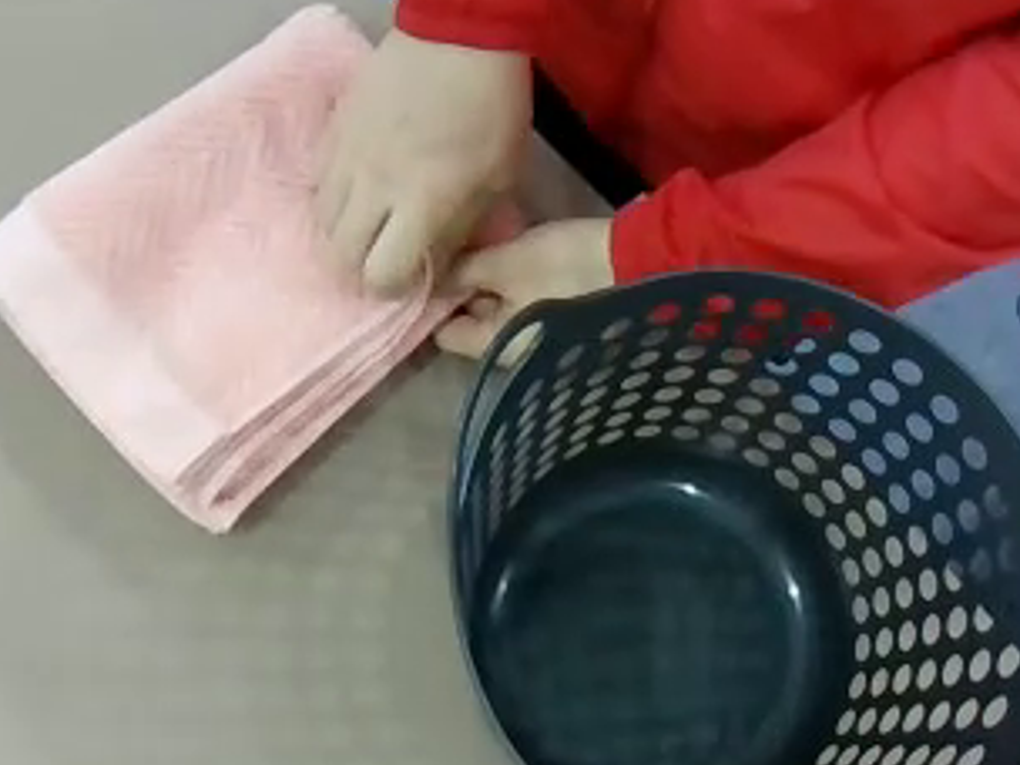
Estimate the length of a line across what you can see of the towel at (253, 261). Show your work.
Actual span ≈ 18.9 cm
Opposite edges: (137, 125), (368, 395)
Apparent span = √((368 − 137)² + (395 − 125)²) = 355 px
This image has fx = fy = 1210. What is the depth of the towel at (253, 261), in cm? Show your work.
Distance from the camera = focal length × actual span / apparent span = 1210 × 18.9 / 355 = 64.4 cm
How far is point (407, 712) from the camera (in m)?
0.611
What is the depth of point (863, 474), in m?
0.553
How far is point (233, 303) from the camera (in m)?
0.599
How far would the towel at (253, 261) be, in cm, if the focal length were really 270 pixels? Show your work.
Distance from the camera = focal length × actual span / apparent span = 270 × 18.9 / 355 = 14.4 cm
